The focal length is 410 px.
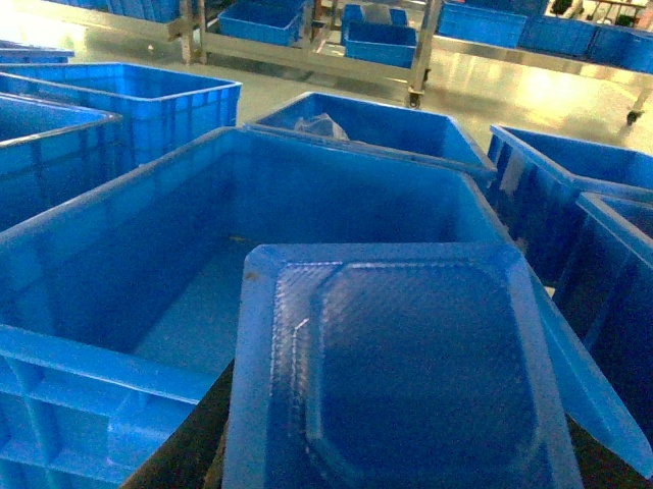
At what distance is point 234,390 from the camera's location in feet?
0.21

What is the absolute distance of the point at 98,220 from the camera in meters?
0.29

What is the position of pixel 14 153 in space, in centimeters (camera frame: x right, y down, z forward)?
(-29.9, -9.5, 38.0)

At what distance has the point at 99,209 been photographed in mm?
288

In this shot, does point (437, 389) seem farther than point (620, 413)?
No

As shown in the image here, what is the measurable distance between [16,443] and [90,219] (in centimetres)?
14.5

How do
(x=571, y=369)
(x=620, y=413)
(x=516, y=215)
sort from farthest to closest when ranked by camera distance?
(x=516, y=215) > (x=571, y=369) > (x=620, y=413)

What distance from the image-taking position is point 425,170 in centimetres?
52.6

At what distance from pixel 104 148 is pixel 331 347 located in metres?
0.54

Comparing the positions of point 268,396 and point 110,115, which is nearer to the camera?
point 268,396

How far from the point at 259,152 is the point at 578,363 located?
1.462 ft

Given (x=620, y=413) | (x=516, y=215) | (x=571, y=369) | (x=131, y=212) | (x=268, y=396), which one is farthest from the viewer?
(x=516, y=215)

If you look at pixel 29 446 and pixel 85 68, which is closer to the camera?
pixel 29 446

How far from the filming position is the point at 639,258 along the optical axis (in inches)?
15.44

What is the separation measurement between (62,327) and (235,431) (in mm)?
270

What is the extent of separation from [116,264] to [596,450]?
0.34m

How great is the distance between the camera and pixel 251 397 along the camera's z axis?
2.43 inches

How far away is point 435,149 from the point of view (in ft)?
3.13

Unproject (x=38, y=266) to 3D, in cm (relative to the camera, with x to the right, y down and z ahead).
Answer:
(-17.5, 0.7, 24.0)

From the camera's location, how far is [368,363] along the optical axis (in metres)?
0.06

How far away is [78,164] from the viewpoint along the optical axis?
0.46 m

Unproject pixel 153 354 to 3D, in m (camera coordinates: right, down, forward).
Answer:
(-0.175, 0.096, 0.393)

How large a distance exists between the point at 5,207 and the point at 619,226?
60.2cm
